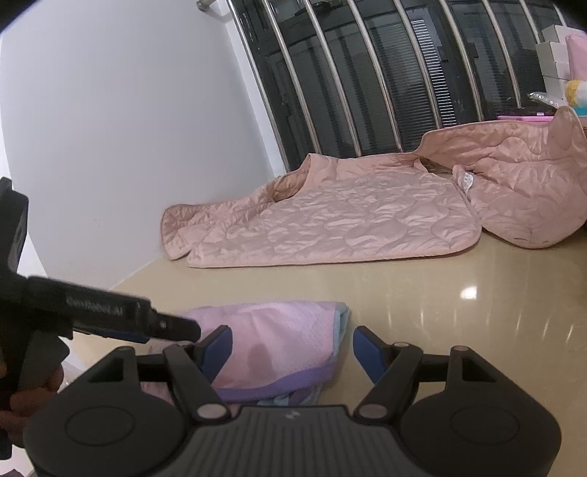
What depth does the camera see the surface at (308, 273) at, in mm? 329 mm
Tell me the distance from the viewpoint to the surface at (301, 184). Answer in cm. 81.2 cm
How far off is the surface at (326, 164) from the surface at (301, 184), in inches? 3.8 in
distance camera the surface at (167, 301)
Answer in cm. 37.6 cm
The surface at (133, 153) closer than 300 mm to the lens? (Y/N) N
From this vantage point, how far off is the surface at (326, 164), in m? 0.807 m
